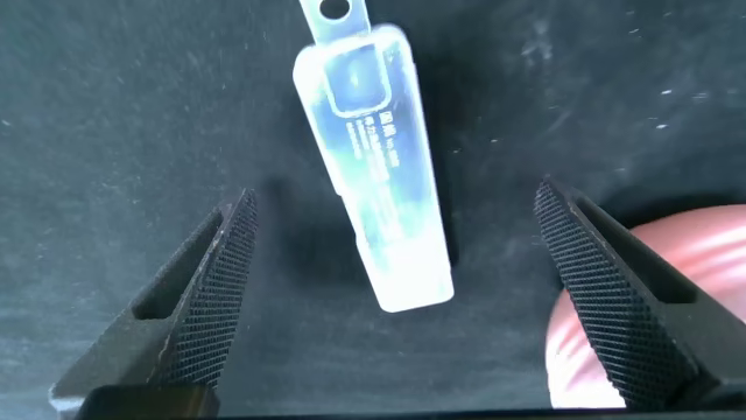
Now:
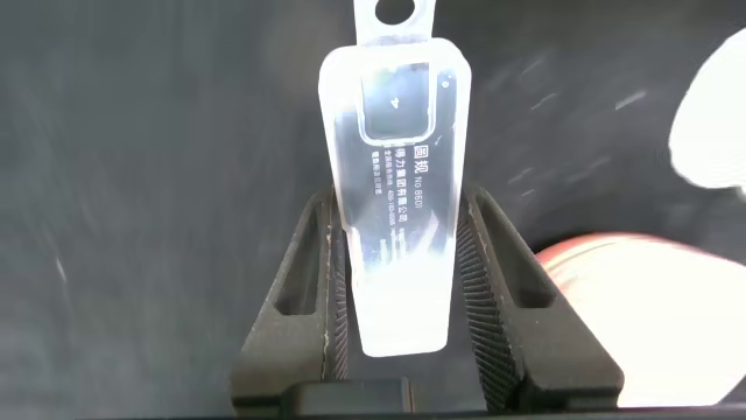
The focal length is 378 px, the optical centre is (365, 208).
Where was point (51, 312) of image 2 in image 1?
out of view
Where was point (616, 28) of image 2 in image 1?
out of view
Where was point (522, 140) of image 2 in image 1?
[723, 25]
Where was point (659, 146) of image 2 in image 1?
out of view
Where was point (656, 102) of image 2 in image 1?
out of view
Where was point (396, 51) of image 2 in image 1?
moved
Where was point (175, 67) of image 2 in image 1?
out of view
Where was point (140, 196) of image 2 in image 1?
[57, 65]
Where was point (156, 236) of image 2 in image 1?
[96, 134]
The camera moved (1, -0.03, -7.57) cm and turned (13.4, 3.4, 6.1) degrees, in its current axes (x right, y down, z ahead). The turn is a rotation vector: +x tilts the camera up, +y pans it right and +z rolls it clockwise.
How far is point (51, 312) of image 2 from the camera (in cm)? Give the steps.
Same point in image 1: out of view, so can't triangulate
Depth ≈ 21.0 cm
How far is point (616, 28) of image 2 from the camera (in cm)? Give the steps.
Same point in image 1: out of view, so can't triangulate
Depth ≈ 18.8 cm
